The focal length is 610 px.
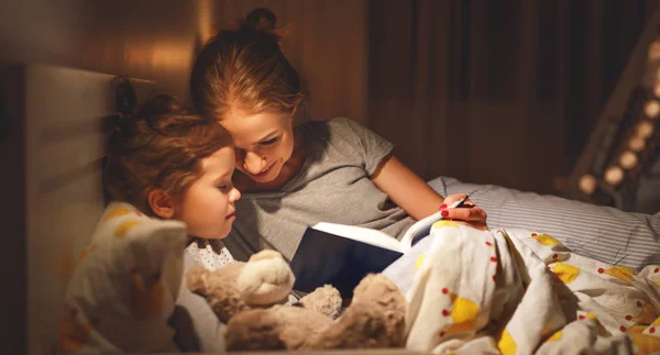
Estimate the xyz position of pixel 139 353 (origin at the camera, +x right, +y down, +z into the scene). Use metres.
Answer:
(-0.24, 0.22, 0.75)

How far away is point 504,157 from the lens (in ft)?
5.59

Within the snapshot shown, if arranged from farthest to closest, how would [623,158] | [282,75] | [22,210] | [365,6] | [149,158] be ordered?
[623,158]
[365,6]
[282,75]
[149,158]
[22,210]

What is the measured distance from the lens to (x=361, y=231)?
1.04 meters

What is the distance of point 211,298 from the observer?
0.83 metres

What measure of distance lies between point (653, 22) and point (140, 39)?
55.3 inches

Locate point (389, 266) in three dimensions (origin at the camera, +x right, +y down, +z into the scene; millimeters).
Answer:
(97, 145, 986)

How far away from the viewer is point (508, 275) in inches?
35.5

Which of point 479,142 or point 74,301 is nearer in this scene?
point 74,301

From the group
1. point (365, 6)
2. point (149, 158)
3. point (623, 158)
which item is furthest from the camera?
point (623, 158)

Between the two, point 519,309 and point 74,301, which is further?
point 519,309

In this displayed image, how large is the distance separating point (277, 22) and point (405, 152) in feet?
2.03

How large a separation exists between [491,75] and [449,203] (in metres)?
0.70

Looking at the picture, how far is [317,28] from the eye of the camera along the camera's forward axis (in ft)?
4.21

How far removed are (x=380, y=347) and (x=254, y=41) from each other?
1.81 feet

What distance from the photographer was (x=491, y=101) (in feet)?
5.47

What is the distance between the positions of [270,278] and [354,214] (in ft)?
1.15

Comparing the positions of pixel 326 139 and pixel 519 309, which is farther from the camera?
pixel 326 139

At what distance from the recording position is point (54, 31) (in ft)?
2.70

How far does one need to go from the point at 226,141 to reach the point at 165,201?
13 cm

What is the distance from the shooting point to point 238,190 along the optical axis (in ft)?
3.17

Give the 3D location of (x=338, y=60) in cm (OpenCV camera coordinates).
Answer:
(2, -27, 139)

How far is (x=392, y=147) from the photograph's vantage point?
128cm
